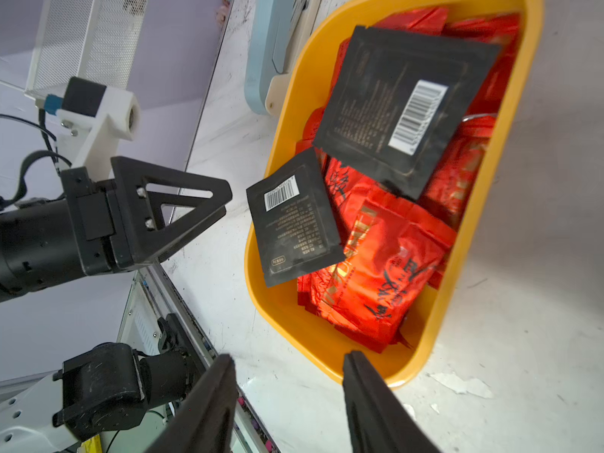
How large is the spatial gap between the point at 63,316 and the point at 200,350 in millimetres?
392

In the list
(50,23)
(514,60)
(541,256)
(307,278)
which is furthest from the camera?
(50,23)

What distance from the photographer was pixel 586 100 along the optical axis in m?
0.157

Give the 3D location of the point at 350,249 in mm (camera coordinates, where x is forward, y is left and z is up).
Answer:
(178, -33, -15)

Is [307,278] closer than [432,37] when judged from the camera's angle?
No

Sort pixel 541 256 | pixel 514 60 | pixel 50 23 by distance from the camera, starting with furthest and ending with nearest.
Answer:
1. pixel 50 23
2. pixel 541 256
3. pixel 514 60

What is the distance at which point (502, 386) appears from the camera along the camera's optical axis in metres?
0.167

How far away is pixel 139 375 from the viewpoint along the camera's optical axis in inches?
12.68

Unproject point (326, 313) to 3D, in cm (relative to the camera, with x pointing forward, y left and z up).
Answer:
(20.8, -1.9, -6.5)

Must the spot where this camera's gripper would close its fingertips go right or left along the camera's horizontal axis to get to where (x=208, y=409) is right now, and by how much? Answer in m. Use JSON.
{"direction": "left", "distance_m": 0.019}

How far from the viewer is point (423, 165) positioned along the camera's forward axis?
0.149m

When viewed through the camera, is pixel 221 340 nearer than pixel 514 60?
No

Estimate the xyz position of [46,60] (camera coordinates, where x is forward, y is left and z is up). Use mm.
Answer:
(354, 386, 233)

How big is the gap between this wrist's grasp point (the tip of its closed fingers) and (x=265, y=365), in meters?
0.226

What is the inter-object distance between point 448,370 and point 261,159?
0.288 metres

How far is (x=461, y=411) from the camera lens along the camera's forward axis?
179 millimetres

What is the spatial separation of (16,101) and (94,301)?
394 mm

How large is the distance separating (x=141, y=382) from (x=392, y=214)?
1.195ft

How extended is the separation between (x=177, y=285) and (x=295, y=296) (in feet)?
1.019

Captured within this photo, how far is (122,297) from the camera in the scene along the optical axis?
0.597 m

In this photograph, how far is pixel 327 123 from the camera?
7.55 inches

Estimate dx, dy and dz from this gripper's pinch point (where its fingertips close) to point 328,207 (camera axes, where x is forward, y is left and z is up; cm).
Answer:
(9.4, -2.4, 6.2)

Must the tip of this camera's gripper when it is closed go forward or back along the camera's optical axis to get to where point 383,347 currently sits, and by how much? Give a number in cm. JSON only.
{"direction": "forward", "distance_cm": 8.8}

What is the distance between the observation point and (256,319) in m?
0.314

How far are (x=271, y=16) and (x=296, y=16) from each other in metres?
0.048

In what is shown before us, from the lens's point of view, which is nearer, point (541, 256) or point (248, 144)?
point (541, 256)

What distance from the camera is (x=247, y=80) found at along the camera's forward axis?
298 mm
